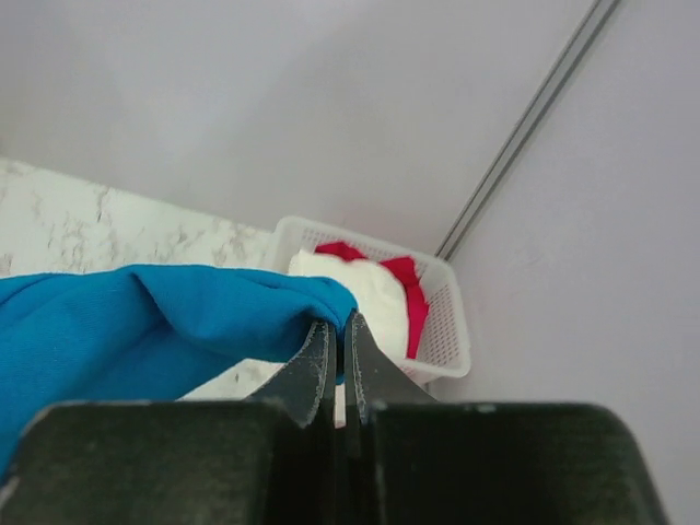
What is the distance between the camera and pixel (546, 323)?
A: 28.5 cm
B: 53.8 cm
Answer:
B: 53.8 cm
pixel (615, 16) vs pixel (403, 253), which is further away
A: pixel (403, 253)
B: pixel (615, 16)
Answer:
A: pixel (403, 253)
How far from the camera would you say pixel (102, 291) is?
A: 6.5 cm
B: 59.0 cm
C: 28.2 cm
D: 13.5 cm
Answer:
D: 13.5 cm
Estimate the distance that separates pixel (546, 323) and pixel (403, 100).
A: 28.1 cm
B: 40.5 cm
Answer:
B: 40.5 cm
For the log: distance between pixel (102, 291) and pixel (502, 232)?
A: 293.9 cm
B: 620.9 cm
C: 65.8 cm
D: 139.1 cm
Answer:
C: 65.8 cm
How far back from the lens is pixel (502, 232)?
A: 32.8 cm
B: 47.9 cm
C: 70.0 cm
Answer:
C: 70.0 cm
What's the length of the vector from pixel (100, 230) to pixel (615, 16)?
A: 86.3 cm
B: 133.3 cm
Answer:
A: 86.3 cm
